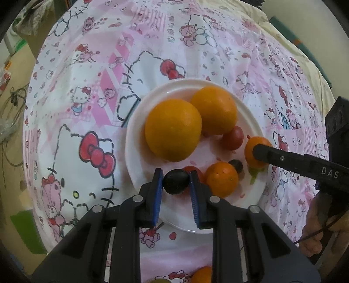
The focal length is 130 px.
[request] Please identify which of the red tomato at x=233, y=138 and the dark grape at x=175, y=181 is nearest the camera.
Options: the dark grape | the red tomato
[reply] the dark grape
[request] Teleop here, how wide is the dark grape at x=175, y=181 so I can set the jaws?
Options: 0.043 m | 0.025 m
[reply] 0.025 m
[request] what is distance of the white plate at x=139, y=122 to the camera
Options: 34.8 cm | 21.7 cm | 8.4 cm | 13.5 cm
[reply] 13.5 cm
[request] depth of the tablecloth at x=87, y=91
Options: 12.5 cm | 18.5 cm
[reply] 12.5 cm
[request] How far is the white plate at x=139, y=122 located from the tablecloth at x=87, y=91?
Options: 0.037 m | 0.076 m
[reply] 0.076 m
